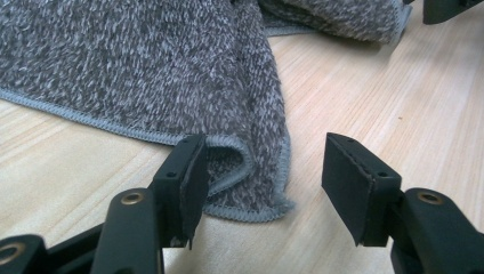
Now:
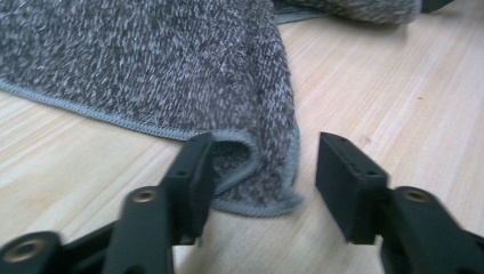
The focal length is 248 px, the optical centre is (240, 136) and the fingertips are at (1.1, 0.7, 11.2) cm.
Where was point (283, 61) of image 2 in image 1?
[274, 70]
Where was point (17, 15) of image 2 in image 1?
[0, 14]
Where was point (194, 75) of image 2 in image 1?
[183, 80]
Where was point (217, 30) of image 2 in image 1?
[207, 36]
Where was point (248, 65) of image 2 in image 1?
[237, 71]
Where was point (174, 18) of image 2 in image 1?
[163, 23]
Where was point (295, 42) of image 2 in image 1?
[282, 58]
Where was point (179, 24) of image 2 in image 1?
[169, 29]
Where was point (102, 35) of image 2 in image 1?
[89, 38]
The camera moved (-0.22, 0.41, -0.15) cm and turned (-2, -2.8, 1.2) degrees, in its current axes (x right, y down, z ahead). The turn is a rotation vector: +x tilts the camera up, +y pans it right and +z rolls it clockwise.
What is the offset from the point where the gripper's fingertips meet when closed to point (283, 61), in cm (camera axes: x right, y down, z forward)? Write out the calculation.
Same point in image 1: (274, 70)
Lens distortion: small
With the camera's turn undone = (274, 70) rotated by (2, 2.8, -1.2) degrees = (285, 59)
Disparity in x = 285 - 283 = 2 px, too small to triangulate
Depth: about 13.0 cm
Right of the camera = (x - centre x) * depth / focal length = (283 - 240) * 13.0 / 248 = 2.3 cm
Down from the camera = (y - centre y) * depth / focal length = (61 - 136) * 13.0 / 248 = -3.9 cm
From the fingertips = (right, down, depth) - fingertips = (2.3, -3.9, 13.0) - (1.1, 0.7, 11.2) = (1.2, -4.6, 1.8) cm
Would the fingertips close on that exact spot? no
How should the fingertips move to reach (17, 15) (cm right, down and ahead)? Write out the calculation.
Same point in image 1: (0, 14)
Lens distortion: small
With the camera's turn undone = (0, 14) rotated by (2, 2.8, -1.2) degrees = (16, 14)
Disparity in x = 16 - 17 = -1 px, too small to triangulate
Depth: about 14.3 cm
Right of the camera = (x - centre x) * depth / focal length = (17 - 240) * 14.3 / 248 = -12.9 cm
Down from the camera = (y - centre y) * depth / focal length = (15 - 136) * 14.3 / 248 = -7.0 cm
From the fingertips = (right, down, depth) - fingertips = (-12.9, -7.0, 14.3) - (1.1, 0.7, 11.2) = (-14.0, -7.7, 3.1) cm
Would the fingertips close on that exact spot? no
